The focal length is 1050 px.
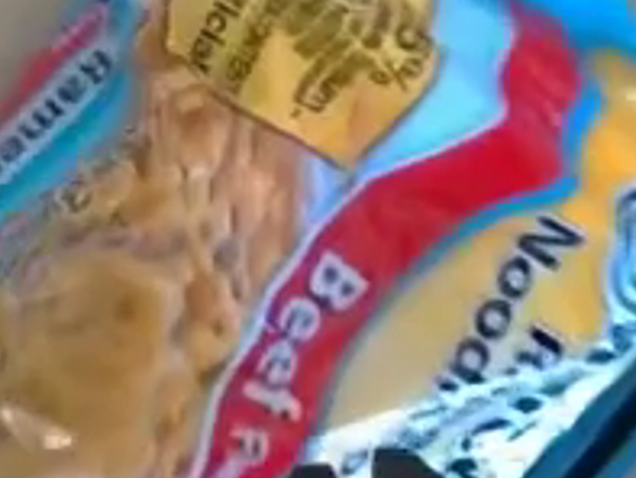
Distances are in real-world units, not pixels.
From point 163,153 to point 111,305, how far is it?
0.074 feet

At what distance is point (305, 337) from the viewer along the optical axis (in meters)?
0.156

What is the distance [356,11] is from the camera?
145mm

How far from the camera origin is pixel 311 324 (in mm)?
156

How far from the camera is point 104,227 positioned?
0.477 ft

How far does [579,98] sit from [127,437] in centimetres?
8.3

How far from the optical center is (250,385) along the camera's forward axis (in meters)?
0.155

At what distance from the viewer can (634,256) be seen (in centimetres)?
16.8

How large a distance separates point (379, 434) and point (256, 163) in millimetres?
47

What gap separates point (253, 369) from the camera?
0.155m

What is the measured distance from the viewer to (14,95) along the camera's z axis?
5.97 inches

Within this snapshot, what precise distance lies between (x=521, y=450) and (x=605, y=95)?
0.058 m

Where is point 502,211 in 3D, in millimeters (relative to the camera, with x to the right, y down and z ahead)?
(27, -4, 160)

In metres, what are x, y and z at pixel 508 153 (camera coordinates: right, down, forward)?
(0.027, -0.012, 0.157)

